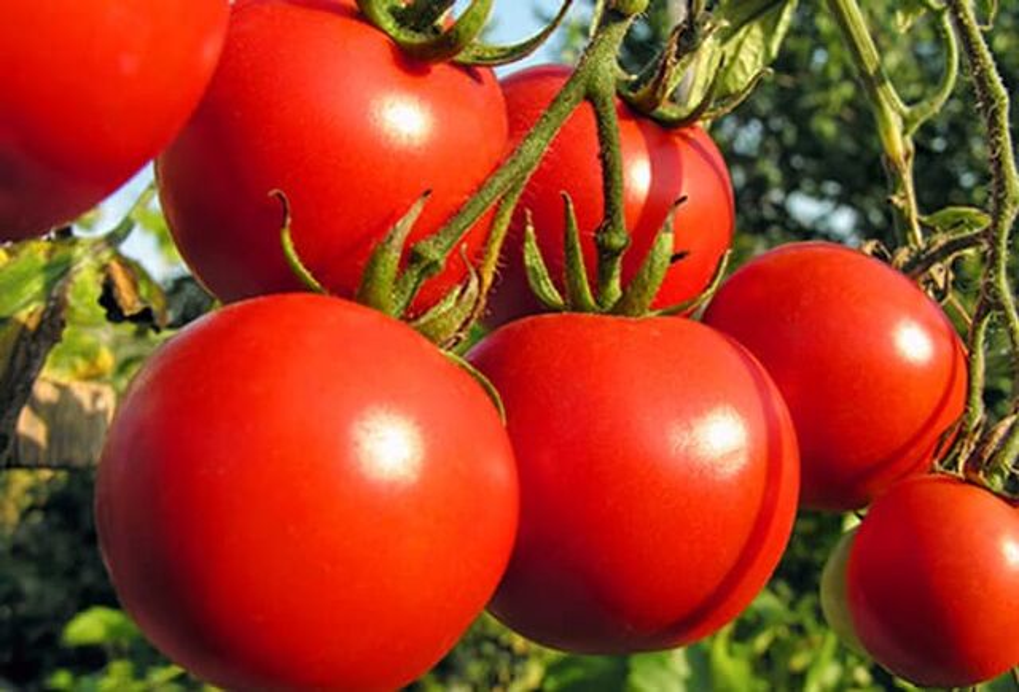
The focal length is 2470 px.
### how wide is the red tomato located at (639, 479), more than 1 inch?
Yep

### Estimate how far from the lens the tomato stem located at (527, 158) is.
The depth is 19.2 inches.

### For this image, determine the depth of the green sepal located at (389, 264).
18.7 inches from the camera.

